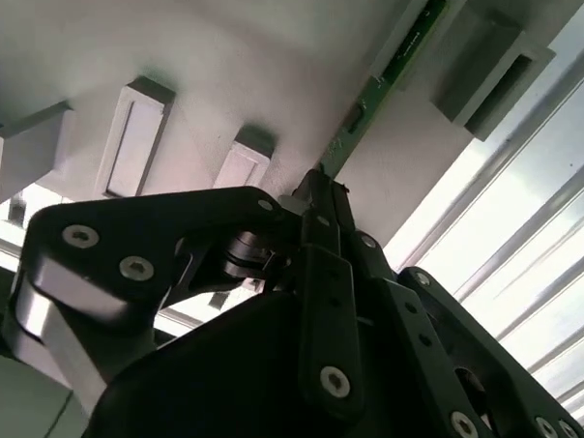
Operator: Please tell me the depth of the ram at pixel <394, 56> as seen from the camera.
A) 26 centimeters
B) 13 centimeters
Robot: B
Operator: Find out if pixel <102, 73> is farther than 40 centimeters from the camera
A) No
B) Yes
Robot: A
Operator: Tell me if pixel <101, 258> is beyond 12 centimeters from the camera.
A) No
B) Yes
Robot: A
